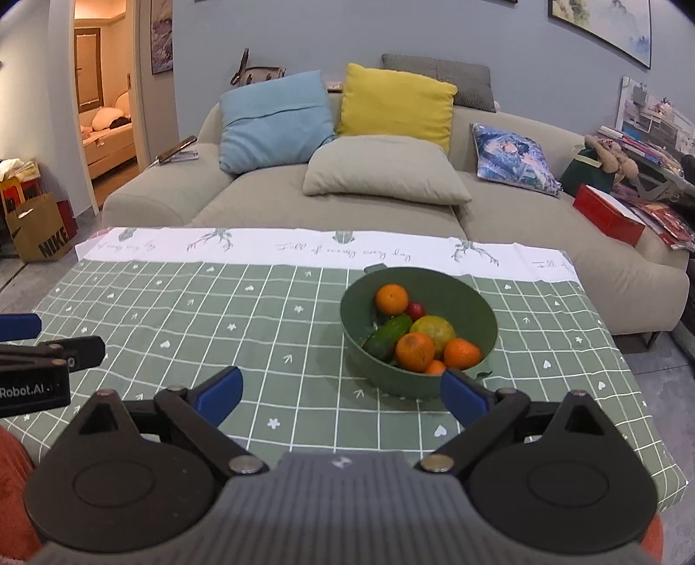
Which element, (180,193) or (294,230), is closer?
(294,230)

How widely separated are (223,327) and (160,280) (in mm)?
205

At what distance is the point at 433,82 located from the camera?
1.041 metres

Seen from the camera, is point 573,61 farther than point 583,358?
Yes

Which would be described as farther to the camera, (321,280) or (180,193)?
(180,193)

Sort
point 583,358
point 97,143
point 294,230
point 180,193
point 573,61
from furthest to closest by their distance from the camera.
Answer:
point 97,143 → point 573,61 → point 180,193 → point 294,230 → point 583,358

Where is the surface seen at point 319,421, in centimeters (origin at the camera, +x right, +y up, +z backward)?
(-2.6, -14.4, -34.6)

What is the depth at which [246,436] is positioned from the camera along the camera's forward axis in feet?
1.066

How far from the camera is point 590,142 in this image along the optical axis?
0.903m

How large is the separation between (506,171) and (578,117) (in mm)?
820

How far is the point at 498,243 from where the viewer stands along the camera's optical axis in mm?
694

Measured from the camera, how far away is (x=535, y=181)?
96.3cm

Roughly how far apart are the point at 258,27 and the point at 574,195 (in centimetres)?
155.4

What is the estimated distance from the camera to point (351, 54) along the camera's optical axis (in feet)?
3.837

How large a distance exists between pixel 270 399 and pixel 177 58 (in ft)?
5.570

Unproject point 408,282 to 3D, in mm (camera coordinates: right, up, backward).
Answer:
(93, 15, -458)

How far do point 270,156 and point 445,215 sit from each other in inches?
25.20

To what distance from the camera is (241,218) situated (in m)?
0.767

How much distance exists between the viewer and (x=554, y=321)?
18.85 inches

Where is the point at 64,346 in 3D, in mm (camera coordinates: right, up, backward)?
(-146, -28, -122)

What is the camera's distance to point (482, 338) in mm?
390

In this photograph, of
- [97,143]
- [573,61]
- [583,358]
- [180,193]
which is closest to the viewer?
[583,358]

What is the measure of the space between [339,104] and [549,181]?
856 mm
